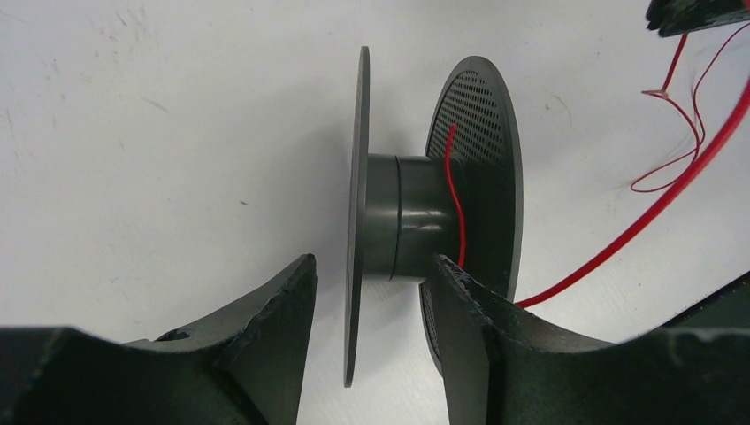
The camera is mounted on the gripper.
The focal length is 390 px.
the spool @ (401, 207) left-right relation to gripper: Right.
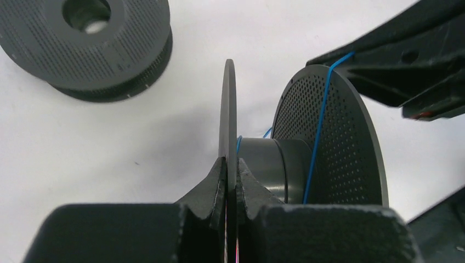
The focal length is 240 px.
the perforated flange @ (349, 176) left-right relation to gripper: Right.
